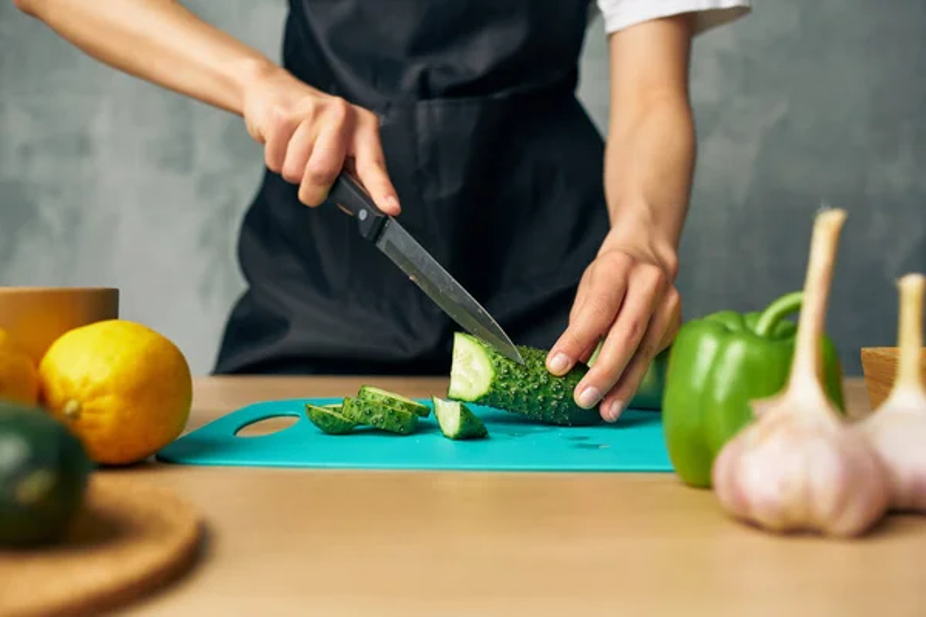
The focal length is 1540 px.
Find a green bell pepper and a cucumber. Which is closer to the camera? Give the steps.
Green bell pepper: at (730, 380), depth ≈ 82.2 cm
Cucumber: at (516, 383), depth ≈ 104.3 cm
Depths: 82.2 < 104.3
Closer: green bell pepper
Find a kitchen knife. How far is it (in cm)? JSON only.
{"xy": [419, 266], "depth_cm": 112.5}
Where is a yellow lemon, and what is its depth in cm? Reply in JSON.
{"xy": [118, 389], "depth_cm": 86.4}
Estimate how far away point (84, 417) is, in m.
0.865
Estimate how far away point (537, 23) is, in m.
1.464
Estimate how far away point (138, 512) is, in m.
0.737
